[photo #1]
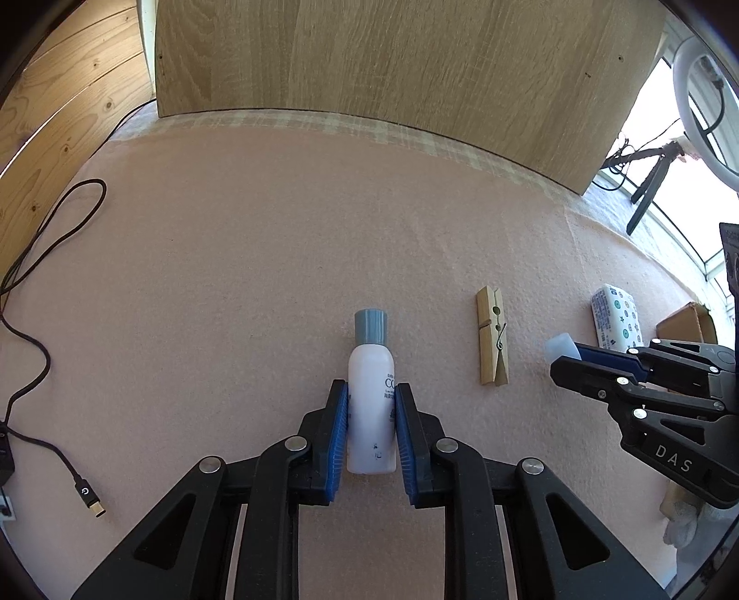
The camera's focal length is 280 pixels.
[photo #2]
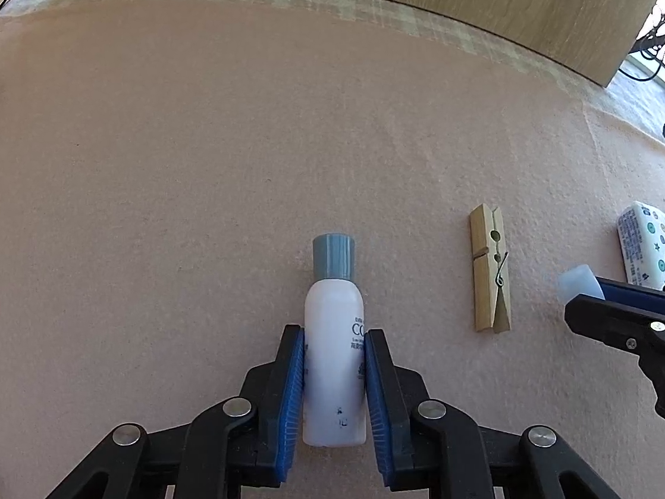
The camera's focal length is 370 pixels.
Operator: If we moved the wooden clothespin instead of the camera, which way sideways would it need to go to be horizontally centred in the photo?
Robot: left
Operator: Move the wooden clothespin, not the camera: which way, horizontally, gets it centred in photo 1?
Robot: left
